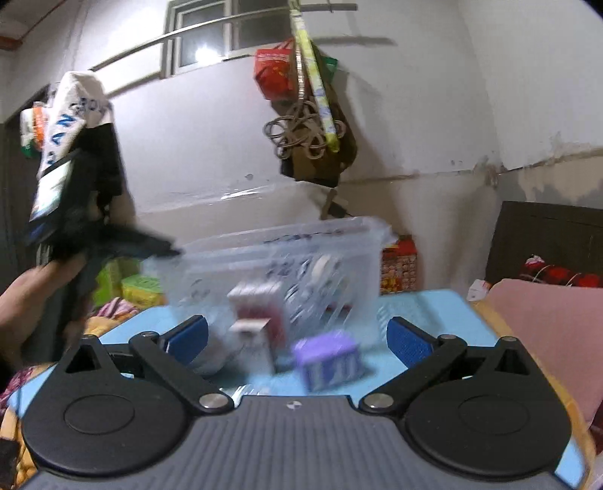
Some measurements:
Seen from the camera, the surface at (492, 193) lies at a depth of 1.038 meters.
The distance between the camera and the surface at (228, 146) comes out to 1.097 meters.
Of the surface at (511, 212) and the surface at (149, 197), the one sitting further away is the surface at (149, 197).
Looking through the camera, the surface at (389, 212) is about 1.099 meters away.
